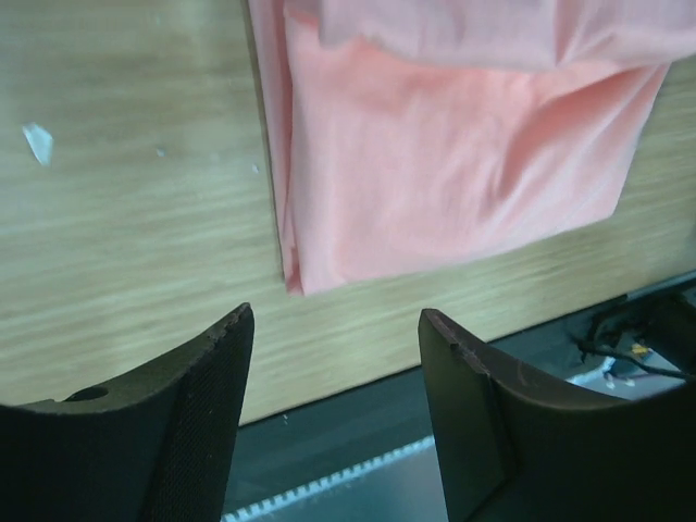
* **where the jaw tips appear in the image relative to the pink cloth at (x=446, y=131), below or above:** below
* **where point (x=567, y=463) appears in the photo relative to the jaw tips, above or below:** below
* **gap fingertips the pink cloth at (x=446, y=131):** 0.12 metres
